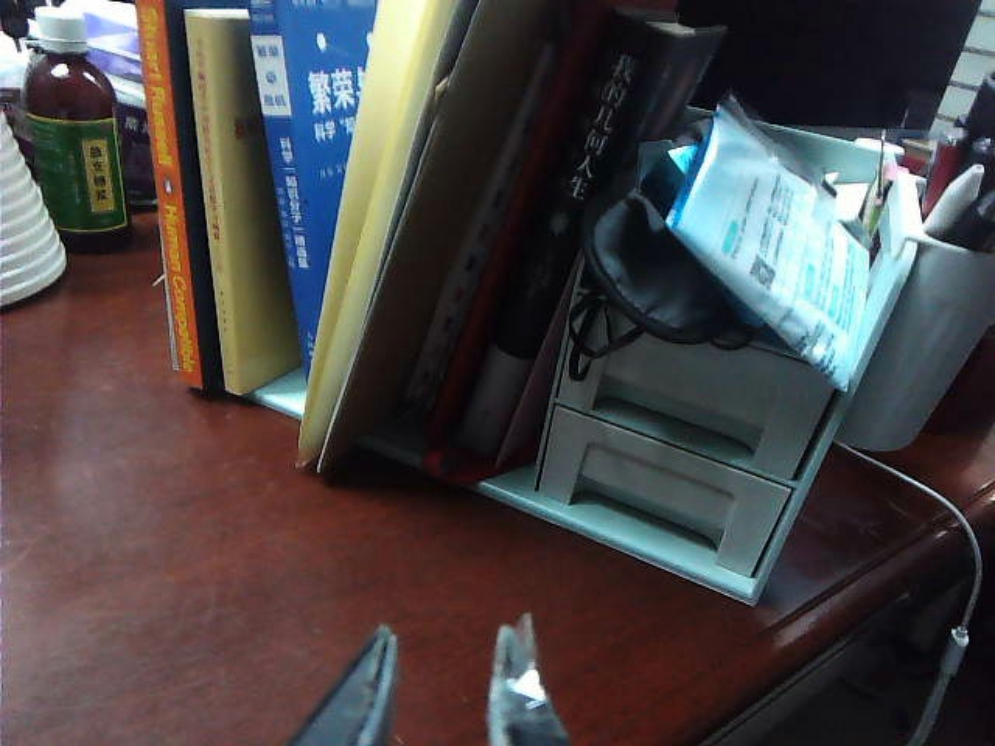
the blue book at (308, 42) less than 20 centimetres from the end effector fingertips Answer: Nope.
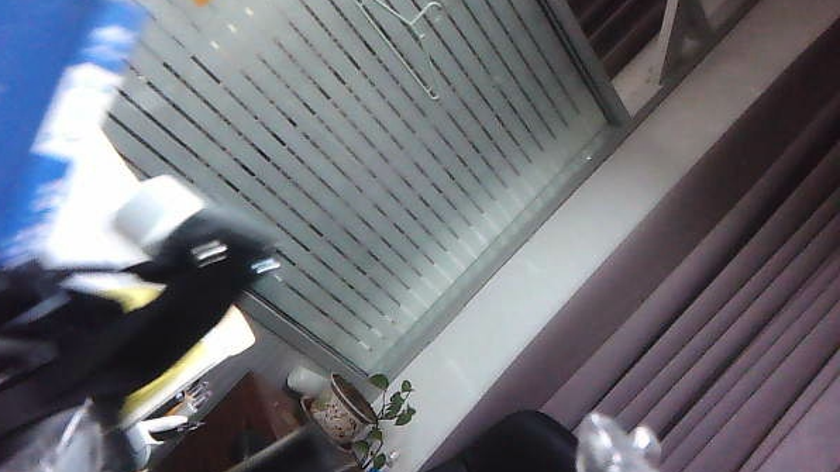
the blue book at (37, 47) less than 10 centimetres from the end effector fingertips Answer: Nope.
